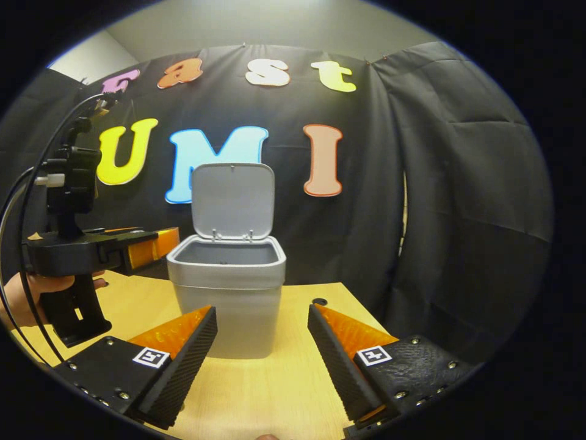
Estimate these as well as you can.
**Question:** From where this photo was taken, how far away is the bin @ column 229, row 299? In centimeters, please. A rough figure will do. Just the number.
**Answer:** 25

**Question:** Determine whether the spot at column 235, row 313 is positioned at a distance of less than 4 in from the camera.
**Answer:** no

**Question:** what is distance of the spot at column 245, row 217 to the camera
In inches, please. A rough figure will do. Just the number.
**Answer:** 17

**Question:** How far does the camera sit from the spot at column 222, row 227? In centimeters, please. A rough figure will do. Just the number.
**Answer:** 43

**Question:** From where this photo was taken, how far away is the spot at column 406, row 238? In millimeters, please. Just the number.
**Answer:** 681

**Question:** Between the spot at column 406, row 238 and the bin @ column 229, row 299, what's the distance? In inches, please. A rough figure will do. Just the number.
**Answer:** 27

